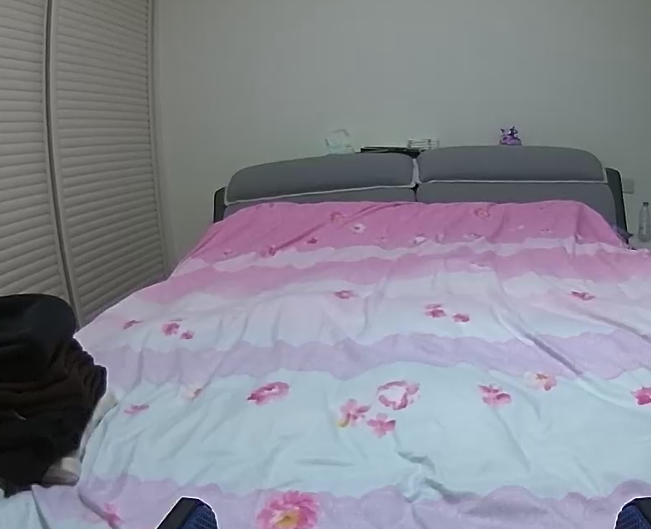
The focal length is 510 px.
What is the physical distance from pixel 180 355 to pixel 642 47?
2.558 m

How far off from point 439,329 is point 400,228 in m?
0.926

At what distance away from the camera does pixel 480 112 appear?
241.5cm

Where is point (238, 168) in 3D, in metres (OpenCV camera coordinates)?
(-0.473, -0.519, 2.705)

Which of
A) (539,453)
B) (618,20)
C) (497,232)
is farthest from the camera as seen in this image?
(618,20)

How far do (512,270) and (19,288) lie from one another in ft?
5.520

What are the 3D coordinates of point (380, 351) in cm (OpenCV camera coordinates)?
(9.4, 14.9, 86.5)

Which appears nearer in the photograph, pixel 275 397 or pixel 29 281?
pixel 275 397

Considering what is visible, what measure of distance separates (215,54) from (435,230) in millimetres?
1680

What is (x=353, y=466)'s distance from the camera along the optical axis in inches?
23.91

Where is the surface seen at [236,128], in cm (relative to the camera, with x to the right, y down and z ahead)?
(-48.8, -73.3, 266.9)

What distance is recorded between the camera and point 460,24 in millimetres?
2358

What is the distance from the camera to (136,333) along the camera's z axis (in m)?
1.110

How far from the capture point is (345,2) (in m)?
2.453

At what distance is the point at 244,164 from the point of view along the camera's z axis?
106.09 inches

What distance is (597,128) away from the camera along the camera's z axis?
7.489ft

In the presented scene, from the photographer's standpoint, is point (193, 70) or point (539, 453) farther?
point (193, 70)

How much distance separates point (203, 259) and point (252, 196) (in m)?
0.668

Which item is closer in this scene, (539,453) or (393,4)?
(539,453)

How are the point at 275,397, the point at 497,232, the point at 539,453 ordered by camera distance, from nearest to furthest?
the point at 539,453 → the point at 275,397 → the point at 497,232

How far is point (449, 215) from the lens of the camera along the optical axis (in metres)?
1.851

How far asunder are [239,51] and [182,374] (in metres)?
2.158

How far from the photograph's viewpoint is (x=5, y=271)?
159.8 cm
